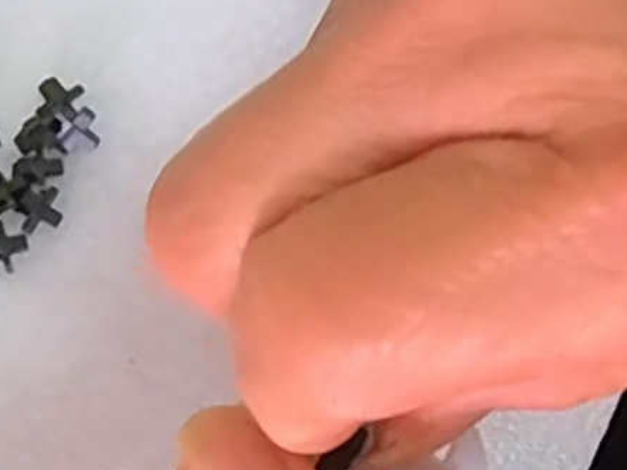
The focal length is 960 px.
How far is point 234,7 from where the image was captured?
215 millimetres

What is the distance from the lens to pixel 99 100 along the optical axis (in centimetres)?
20.8

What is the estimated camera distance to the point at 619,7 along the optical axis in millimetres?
80

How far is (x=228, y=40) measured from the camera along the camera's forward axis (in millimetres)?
213

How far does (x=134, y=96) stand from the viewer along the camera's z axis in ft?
0.683

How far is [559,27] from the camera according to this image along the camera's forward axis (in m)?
0.081

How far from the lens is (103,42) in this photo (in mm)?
212

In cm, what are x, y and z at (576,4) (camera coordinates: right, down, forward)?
(2.2, -1.9, 8.1)

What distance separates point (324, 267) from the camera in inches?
3.58

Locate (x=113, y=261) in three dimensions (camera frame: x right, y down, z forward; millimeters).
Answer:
(-41, 6, 198)

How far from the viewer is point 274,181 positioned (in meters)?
0.098
